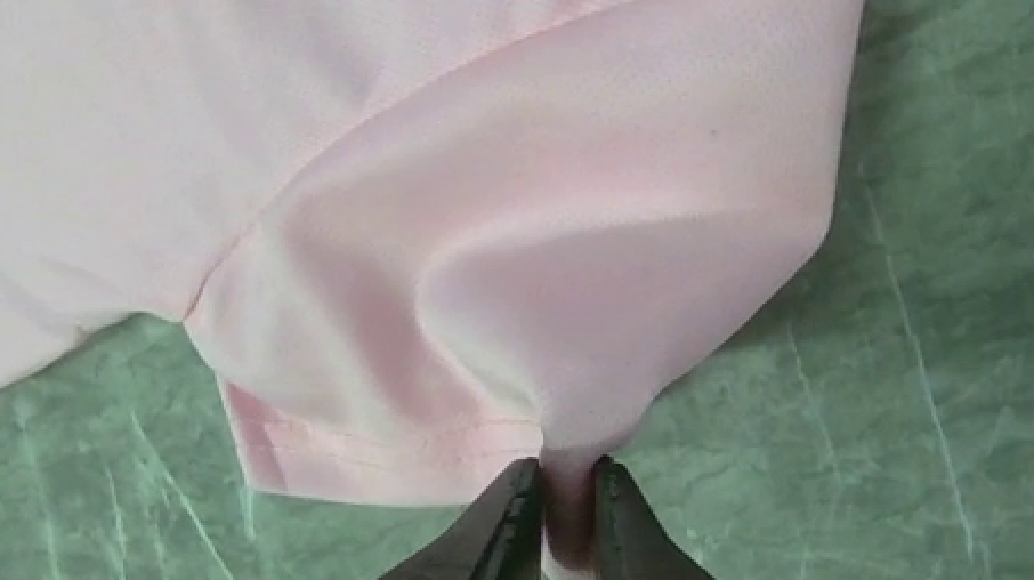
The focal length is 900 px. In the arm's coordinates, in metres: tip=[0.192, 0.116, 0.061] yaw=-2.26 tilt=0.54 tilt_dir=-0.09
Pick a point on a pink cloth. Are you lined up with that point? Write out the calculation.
Pink cloth: pixel (455, 124)
Going straight down, the gripper lands at: (592, 446)
Offset right in the image ≈ -0.039 m
Offset up in the image ≈ 0.049 m
Image right, in the arm's axes = (cos(yaw), sin(yaw)) = (cos(-2.26), sin(-2.26)) = (-0.636, -0.772)
Image up, in the arm's axes = (-sin(yaw), cos(yaw)) = (0.772, -0.636)
Move = offset right × image right + offset up × image up = -0.039 × (-0.636, -0.772) + 0.049 × (0.772, -0.636) = (0.063, -0.001) m
Target = tip + move = (0.192, 0.116) + (0.063, -0.001) = (0.255, 0.115) m
Length of the move = √(0.063² + (-0.001)²) = 0.063 m
Lined up (within 0.02 m)? 0.063 ≥ 0.02, so no
